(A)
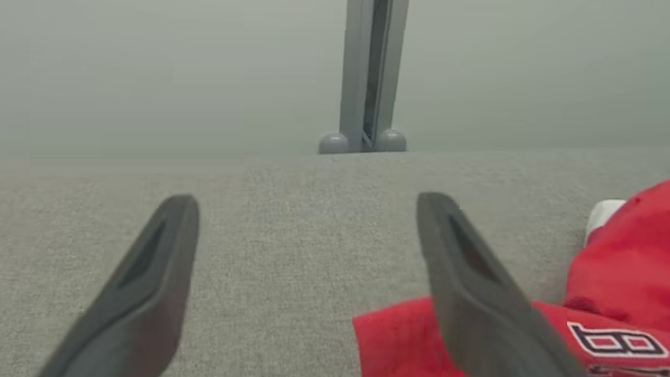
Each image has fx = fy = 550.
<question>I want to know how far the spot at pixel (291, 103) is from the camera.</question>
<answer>674 mm</answer>
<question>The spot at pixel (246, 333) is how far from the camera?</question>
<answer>248 mm</answer>
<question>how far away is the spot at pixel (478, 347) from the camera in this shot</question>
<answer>78 mm</answer>
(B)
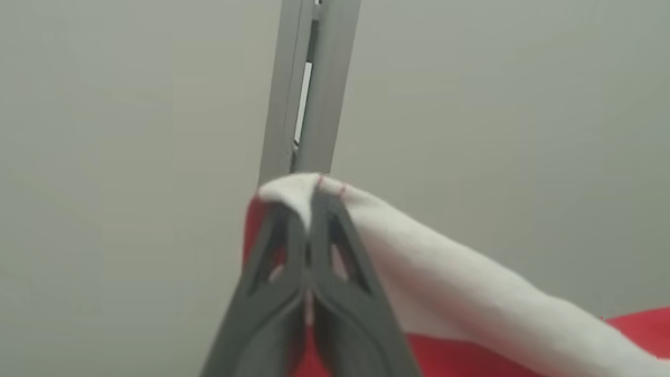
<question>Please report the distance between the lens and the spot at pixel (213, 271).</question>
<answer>582 mm</answer>
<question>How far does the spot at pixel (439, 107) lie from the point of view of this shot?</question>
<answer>595 mm</answer>
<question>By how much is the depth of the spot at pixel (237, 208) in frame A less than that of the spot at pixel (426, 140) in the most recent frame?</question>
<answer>266 mm</answer>
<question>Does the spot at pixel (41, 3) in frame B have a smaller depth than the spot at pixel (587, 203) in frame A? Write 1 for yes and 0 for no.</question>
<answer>0</answer>
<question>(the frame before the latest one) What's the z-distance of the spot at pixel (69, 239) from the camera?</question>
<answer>304 mm</answer>
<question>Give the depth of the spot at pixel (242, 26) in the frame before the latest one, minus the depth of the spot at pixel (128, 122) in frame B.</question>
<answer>108 mm</answer>
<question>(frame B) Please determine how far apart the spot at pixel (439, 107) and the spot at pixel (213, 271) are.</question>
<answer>299 mm</answer>
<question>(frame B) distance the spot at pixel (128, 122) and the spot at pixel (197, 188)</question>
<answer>93 mm</answer>
